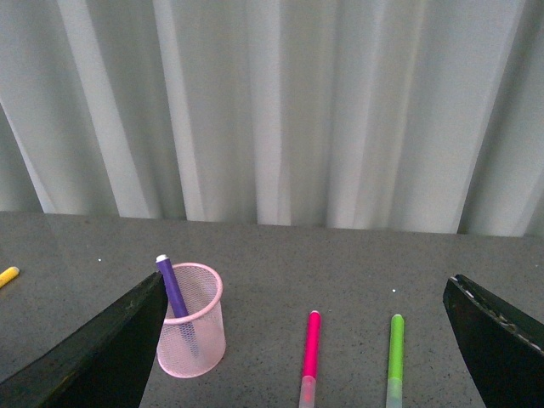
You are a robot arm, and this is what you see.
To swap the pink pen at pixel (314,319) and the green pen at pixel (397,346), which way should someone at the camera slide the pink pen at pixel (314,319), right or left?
right
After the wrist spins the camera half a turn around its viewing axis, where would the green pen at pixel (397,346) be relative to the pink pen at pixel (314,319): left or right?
left
